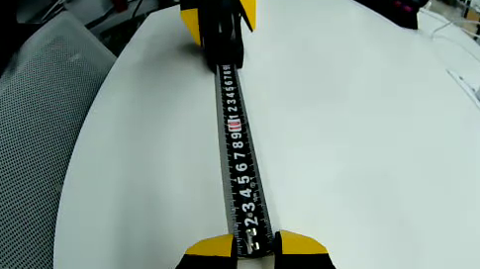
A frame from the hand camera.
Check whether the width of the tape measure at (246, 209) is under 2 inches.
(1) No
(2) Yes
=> 2
